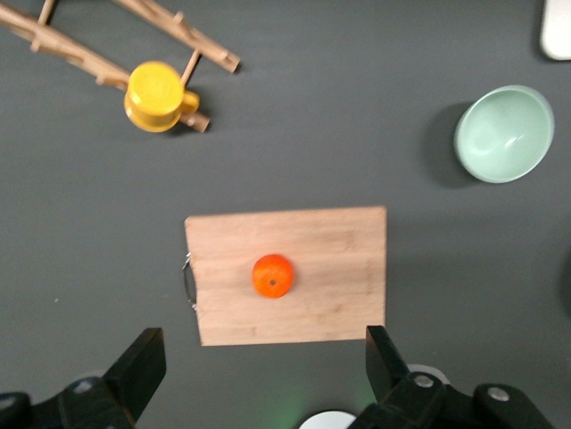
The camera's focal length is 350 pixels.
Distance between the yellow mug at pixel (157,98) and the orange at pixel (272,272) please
roughly 29.2cm
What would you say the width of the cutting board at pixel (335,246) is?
roughly 32.6cm
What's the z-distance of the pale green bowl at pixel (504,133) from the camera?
roughly 53.4cm
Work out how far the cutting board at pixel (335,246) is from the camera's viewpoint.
roughly 57.8cm
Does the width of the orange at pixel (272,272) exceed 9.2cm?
no
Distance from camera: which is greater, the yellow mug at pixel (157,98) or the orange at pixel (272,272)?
the orange
